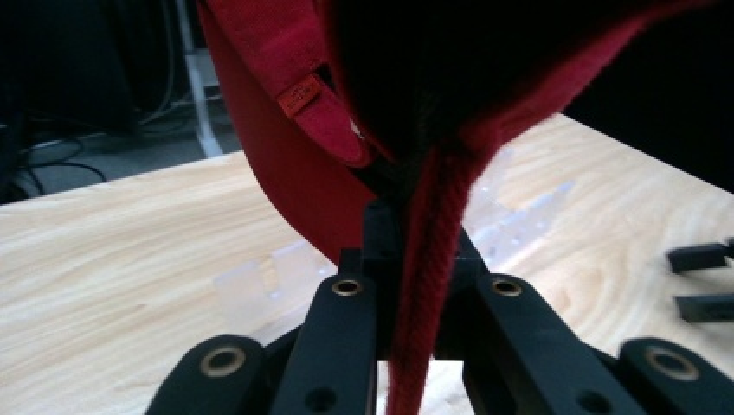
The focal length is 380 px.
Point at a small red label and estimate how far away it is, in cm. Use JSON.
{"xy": [302, 92], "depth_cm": 15.5}
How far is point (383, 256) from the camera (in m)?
0.081
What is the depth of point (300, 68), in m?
0.153
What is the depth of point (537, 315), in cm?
6.7
